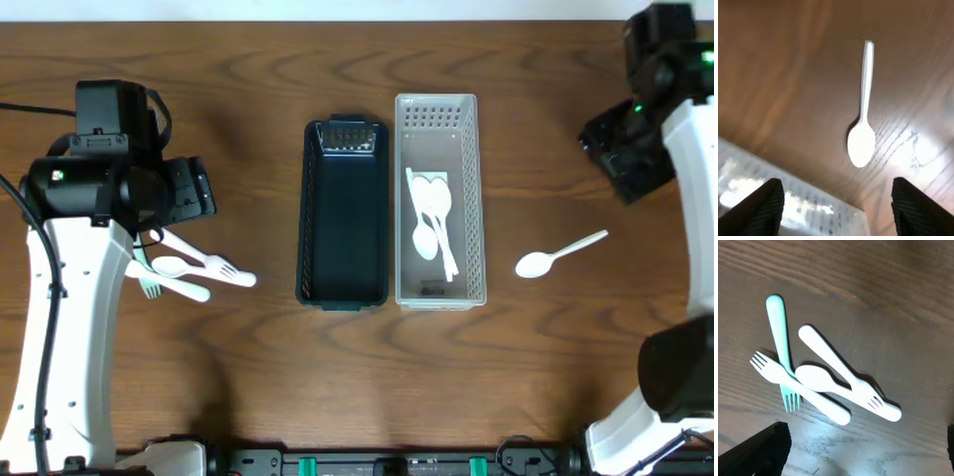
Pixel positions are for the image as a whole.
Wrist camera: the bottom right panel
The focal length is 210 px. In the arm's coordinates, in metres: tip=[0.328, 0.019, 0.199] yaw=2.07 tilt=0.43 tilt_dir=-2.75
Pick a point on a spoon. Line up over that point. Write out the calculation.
Spoon: pixel (819, 381)
Where the gripper would land: (858, 378)
Error right in the picture ≈ -0.054 m
Error up in the picture ≈ -0.005 m
Picture right, in the arm's axes = (cos(yaw), sin(yaw)) = (cos(2.07), sin(2.07)) = (-0.479, 0.878)
Picture up, in the arm's axes = (-sin(yaw), cos(yaw)) = (-0.878, -0.479)
Move = error right * picture right + error up * picture up = -0.054 * (-0.479, 0.878) + (-0.005) * (-0.878, -0.479) = (0.030, -0.045) m
New position = tip + move = (0.328, 0.019) + (0.030, -0.045) = (0.358, -0.026) m
Distance to move = sqrt(0.030^2 + (-0.045)^2) = 0.054 m
Lined up to begin with (within 0.02 m)? 0.054 >= 0.02, so no
